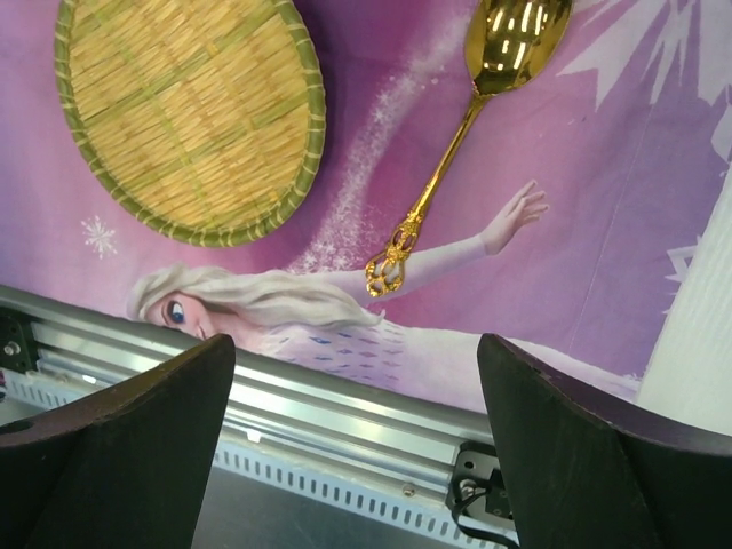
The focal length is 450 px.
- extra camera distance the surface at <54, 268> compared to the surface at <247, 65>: 12 cm
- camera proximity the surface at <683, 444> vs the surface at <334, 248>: the surface at <683, 444>
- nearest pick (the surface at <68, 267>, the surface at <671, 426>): the surface at <671, 426>
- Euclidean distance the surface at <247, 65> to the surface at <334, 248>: 12 cm
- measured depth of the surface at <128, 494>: 8 cm
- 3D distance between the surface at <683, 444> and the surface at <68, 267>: 43 cm
